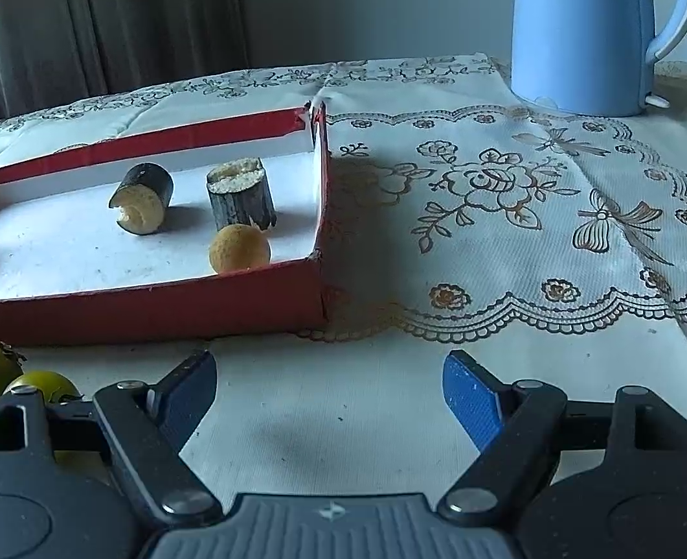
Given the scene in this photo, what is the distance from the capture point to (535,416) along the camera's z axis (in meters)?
0.081

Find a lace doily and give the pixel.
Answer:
(562, 227)

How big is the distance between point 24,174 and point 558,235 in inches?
15.43

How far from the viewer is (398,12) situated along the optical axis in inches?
40.39

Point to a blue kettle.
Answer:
(594,0)

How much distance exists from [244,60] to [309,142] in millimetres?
1114

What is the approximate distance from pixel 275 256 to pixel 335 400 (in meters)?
0.096

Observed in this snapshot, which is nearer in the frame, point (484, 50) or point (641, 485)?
point (641, 485)

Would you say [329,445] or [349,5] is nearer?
[329,445]

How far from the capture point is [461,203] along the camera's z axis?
27.3cm

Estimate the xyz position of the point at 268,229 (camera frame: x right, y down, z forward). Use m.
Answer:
(-0.041, -0.027, 0.264)

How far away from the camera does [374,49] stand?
1.111 meters

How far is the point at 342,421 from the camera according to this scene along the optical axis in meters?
0.164

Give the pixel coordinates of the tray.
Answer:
(109, 311)

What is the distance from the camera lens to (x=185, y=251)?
256 mm

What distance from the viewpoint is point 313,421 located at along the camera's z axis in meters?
0.164

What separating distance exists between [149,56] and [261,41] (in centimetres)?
35.2

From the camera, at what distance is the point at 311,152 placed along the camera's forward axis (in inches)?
13.23

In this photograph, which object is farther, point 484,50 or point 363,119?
point 484,50

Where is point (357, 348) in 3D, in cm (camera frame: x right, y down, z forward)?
(0.5, 2.7, 19.1)
